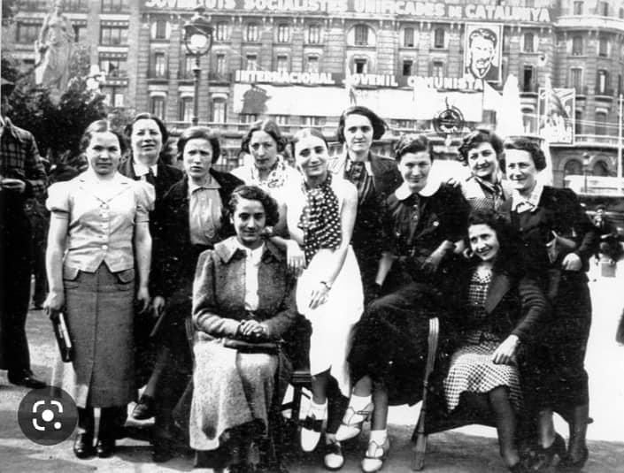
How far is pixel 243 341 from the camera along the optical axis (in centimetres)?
315

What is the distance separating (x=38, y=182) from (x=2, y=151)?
29cm

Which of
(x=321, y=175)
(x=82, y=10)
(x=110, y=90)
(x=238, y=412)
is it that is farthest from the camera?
(x=110, y=90)

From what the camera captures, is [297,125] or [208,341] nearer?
[208,341]

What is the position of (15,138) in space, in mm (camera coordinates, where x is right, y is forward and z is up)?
(-1884, 4410, 624)

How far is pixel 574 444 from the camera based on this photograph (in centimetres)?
339

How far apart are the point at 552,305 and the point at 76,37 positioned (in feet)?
11.4

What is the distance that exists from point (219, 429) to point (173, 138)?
2.88 metres

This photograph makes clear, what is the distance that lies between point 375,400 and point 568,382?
3.19 ft

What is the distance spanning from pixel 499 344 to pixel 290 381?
3.43ft

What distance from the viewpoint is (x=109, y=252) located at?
3422mm

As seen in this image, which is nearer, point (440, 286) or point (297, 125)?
point (440, 286)

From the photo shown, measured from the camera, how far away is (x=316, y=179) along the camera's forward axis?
3.59m

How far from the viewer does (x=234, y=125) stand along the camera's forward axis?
4898 millimetres

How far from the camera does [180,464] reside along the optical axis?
11.0ft

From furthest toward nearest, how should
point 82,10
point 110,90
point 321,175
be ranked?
point 110,90
point 82,10
point 321,175

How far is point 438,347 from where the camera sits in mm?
3449

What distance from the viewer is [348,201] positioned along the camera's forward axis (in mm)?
3559

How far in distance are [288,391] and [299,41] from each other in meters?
2.50

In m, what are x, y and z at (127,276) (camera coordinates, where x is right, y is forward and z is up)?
(-0.92, 3.48, -0.20)

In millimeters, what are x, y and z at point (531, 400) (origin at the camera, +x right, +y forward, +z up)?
(1077, 3406, -804)

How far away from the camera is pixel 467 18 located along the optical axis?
176 inches

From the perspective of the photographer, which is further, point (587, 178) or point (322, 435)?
point (587, 178)
